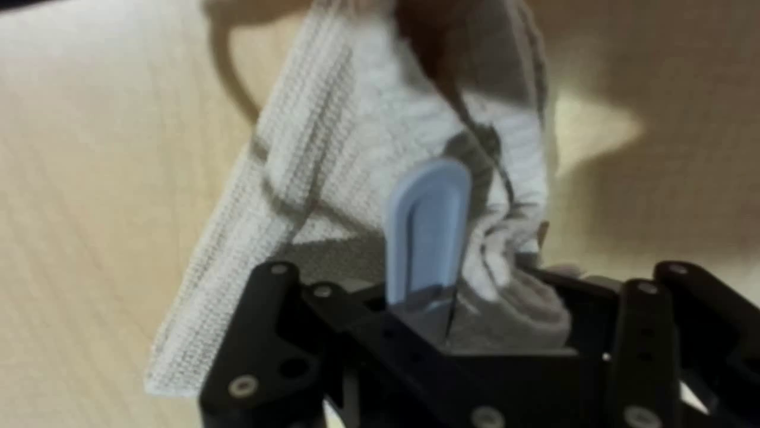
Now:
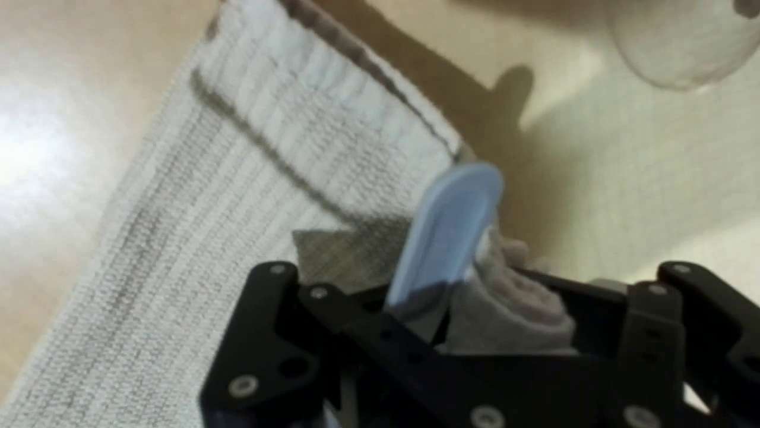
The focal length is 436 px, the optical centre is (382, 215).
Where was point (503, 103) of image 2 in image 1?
out of view
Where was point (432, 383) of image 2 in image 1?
on the gripper
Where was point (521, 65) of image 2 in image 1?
out of view
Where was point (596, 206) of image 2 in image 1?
out of view
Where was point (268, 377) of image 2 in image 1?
on the gripper
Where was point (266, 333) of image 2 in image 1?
on the gripper
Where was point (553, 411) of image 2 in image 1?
on the gripper
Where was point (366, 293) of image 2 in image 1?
on the gripper
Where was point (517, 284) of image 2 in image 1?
on the gripper
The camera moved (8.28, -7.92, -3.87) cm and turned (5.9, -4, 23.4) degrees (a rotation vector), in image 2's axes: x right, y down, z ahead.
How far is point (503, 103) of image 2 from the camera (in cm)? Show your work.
Same point in image 1: out of view, so can't triangulate
Estimated depth: about 17.7 cm
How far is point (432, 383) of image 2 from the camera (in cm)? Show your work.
Same point in image 1: it moves with the camera, so can't triangulate
Estimated depth: about 8.1 cm
